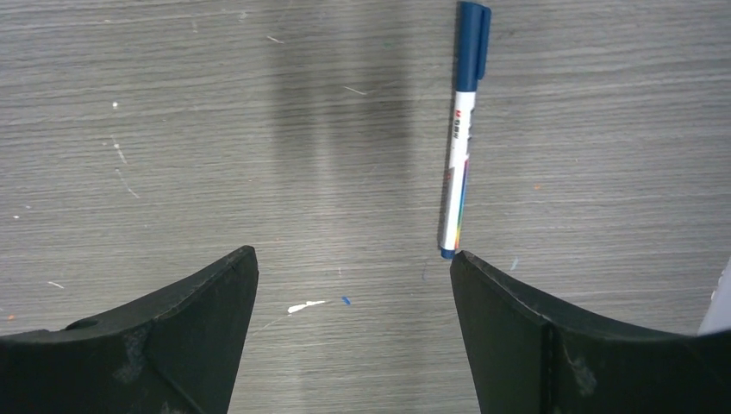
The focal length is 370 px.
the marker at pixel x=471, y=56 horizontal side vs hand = right
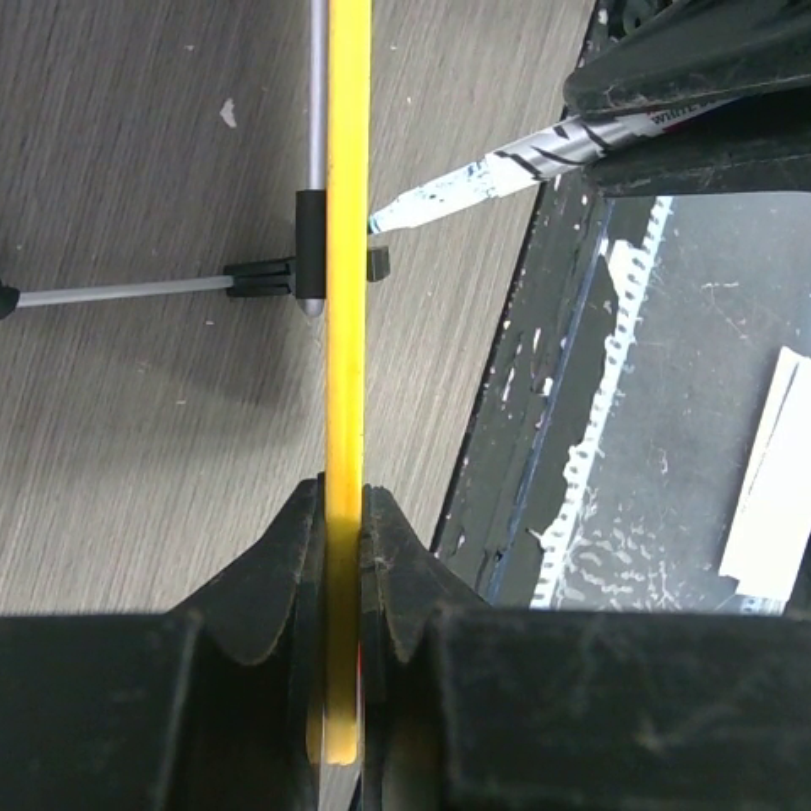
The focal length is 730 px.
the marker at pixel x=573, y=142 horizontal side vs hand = right
